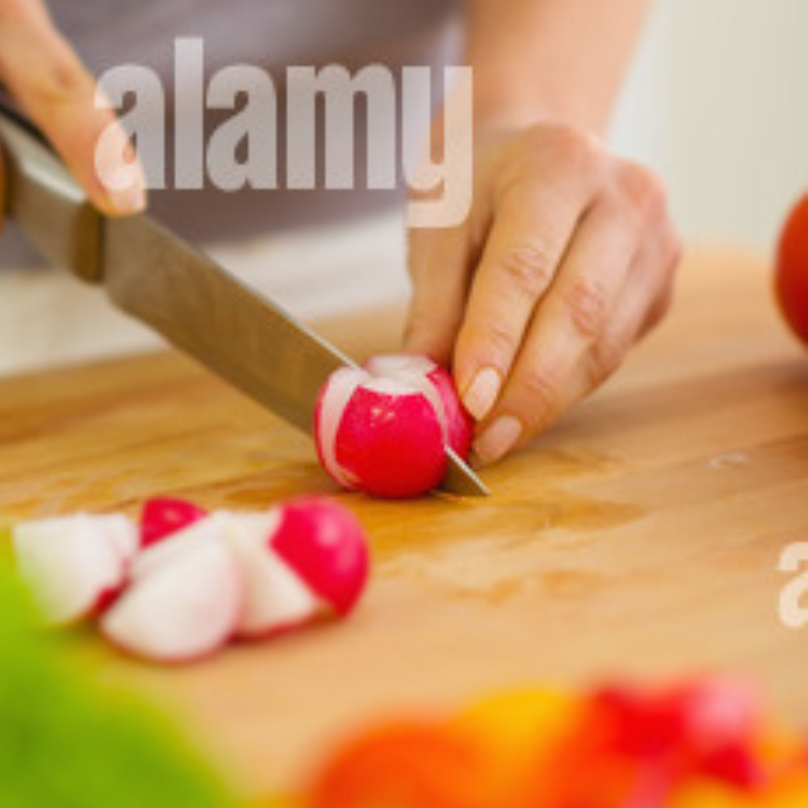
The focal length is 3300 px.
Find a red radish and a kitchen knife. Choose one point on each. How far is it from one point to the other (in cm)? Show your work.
Red radish: pixel (390, 424), depth ≈ 84.9 cm
Kitchen knife: pixel (169, 285), depth ≈ 91.6 cm
Difference across the image ≈ 6.8 cm
Depth difference = 91.6 - 84.9 = 6.7 cm
Distance = √(difference across the image² + depth difference²) = √(6.8² + 6.7²) = 9.5 cm
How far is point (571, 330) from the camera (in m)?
0.90
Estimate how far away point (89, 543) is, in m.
0.78
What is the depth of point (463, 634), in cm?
78.3
